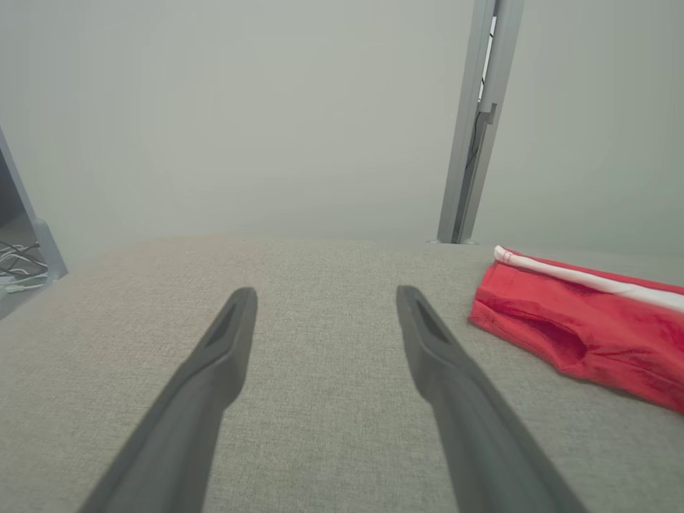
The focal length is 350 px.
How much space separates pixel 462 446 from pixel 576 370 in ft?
0.69

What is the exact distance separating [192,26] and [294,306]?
0.55m

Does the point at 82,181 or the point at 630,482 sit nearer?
the point at 630,482

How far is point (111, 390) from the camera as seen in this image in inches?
8.73

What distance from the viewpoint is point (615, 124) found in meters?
0.59

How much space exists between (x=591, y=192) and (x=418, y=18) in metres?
0.43

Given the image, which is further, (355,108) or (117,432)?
(355,108)

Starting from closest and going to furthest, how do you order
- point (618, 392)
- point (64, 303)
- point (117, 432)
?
point (117, 432) < point (618, 392) < point (64, 303)

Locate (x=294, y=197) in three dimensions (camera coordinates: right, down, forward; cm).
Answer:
(-9.5, -11.8, 69.9)

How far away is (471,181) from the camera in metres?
0.66

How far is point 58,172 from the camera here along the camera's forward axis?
714 mm

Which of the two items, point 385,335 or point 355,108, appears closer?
point 385,335

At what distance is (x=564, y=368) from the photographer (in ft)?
0.75

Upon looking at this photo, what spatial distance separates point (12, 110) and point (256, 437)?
858 millimetres

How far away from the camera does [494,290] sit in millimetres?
299

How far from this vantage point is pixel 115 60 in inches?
23.91

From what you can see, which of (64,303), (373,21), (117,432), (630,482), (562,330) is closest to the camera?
(630,482)

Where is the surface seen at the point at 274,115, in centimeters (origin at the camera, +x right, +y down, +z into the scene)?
(-12.1, -25.2, 63.3)

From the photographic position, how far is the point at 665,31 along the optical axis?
1.728ft

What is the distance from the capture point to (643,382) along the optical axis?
0.21m

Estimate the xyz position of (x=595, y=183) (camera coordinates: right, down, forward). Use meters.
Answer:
(0.455, -0.131, 0.636)

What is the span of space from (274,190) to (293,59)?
0.23 metres

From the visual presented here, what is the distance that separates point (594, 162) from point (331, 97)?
1.554ft
